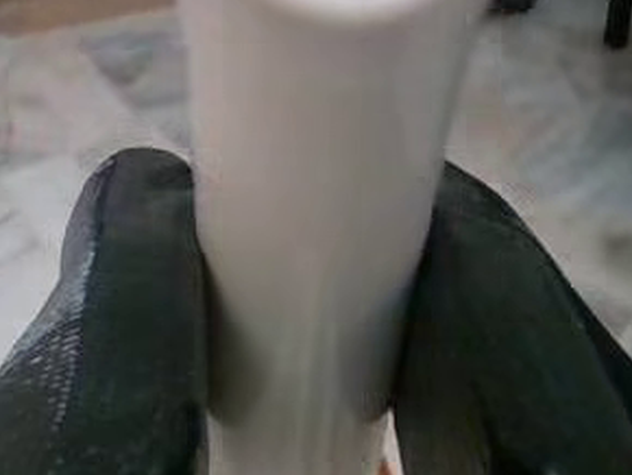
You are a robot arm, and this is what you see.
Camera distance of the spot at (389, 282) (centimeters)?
Roughly 8 cm
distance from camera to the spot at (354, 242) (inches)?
Roughly 3 in
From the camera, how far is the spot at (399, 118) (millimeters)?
Roughly 65 mm
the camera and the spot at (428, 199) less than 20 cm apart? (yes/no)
Yes
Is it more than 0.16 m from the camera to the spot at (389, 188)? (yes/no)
No
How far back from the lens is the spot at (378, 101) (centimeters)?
Roughly 6 cm
